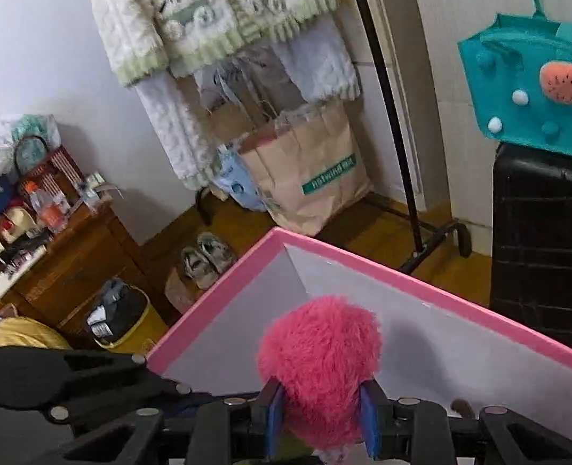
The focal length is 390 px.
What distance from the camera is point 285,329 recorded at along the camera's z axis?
0.464 ft

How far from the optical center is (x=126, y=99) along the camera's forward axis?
1.357m

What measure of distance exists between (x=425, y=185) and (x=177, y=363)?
3.821 ft

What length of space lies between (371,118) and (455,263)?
0.521 metres

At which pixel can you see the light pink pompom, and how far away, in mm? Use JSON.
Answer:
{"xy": [320, 353], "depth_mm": 129}

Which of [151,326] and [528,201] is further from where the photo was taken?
[151,326]

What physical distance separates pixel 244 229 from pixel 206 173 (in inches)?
22.91

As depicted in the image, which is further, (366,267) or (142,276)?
(142,276)

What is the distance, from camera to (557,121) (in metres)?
0.511

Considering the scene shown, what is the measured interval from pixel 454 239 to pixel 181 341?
109.1cm

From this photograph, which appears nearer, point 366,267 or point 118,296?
point 366,267

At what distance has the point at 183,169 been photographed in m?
1.007

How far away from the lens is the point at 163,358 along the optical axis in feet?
0.659

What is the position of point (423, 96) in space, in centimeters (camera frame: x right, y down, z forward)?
(39.6, -41.8, 109.2)

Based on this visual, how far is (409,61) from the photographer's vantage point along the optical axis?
1020 millimetres

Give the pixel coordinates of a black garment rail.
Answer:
(393, 101)

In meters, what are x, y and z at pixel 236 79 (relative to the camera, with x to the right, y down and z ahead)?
(-0.192, -0.583, 1.429)

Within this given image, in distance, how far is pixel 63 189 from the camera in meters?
1.111

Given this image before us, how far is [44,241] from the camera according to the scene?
3.393ft
